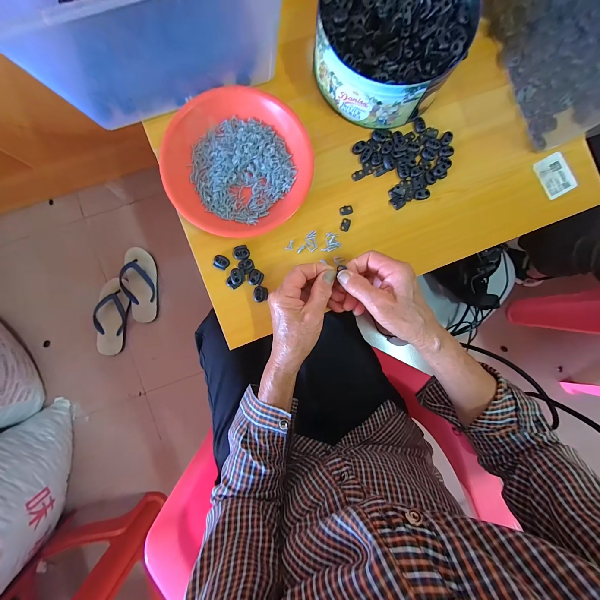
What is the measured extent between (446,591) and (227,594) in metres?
0.179

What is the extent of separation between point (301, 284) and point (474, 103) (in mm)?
375

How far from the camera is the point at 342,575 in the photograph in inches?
7.60

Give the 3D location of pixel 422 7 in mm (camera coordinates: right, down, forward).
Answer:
(152, -363, 323)

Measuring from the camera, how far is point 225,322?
14.16 inches

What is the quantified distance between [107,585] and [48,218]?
0.991 meters

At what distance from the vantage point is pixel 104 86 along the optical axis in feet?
1.051

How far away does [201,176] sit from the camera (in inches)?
14.03

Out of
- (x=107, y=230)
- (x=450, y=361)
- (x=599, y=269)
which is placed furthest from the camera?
(x=107, y=230)

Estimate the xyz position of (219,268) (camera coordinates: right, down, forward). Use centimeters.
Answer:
(-11.0, -4.4, 35.8)

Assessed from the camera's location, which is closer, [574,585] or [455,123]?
[574,585]

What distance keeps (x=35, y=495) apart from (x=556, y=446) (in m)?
1.037

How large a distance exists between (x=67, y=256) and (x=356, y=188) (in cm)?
90.2

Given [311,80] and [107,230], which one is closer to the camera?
[311,80]

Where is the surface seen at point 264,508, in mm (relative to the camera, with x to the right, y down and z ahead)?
(-43, 250, 311)

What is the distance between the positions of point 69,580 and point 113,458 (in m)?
0.430

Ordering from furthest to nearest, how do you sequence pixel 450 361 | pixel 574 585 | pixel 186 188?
pixel 186 188 > pixel 450 361 > pixel 574 585

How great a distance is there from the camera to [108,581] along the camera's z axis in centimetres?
57.4

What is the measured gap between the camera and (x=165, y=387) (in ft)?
2.751

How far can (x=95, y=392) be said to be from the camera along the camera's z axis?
0.800 m

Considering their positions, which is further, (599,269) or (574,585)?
(599,269)

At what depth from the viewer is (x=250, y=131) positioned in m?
0.358

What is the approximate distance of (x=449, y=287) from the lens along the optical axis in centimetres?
56.8
